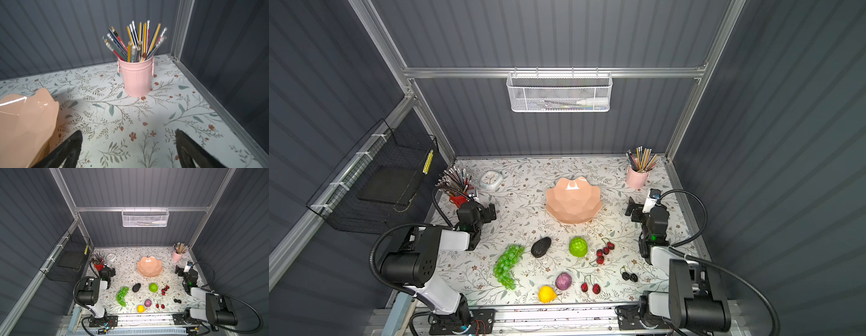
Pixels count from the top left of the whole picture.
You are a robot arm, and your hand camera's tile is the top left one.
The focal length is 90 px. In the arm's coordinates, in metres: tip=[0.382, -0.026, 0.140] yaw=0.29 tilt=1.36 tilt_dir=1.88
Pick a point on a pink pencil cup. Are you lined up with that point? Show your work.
Pink pencil cup: pixel (137, 78)
Where the gripper would land if lowered vertically: (134, 167)
Offset right in the image ≈ 0.017 m
Offset up in the image ≈ 0.151 m
Image right, in the arm's axes = (cos(yaw), sin(yaw)) = (cos(0.29), sin(0.29)) = (0.958, 0.286)
Image up, in the arm's axes = (-sin(yaw), cos(yaw)) = (-0.286, 0.958)
Move = offset right × image right + offset up × image up = 0.017 × (0.958, 0.286) + 0.151 × (-0.286, 0.958) = (-0.027, 0.150) m
Goal = tip + move = (0.382, -0.026) + (-0.027, 0.150) = (0.355, 0.124) m
Length of the move = √((-0.027)² + 0.150²) = 0.152 m
Lined up (within 0.02 m)? 0.152 ≥ 0.02, so no
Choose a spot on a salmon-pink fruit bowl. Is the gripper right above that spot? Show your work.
Salmon-pink fruit bowl: pixel (26, 116)
Where the gripper would land if lowered vertically: (134, 167)
Offset right in the image ≈ -0.291 m
Offset up in the image ≈ 0.106 m
Image right, in the arm's axes = (cos(yaw), sin(yaw)) = (cos(0.29), sin(0.29)) = (0.958, 0.286)
Image up, in the arm's axes = (-sin(yaw), cos(yaw)) = (-0.286, 0.958)
Move = offset right × image right + offset up × image up = -0.291 × (0.958, 0.286) + 0.106 × (-0.286, 0.958) = (-0.309, 0.018) m
Goal = tip + move = (0.382, -0.026) + (-0.309, 0.018) = (0.073, -0.008) m
Length of the move = √((-0.309)² + 0.018²) = 0.310 m
Lined up (within 0.02 m)? 0.310 ≥ 0.02, so no
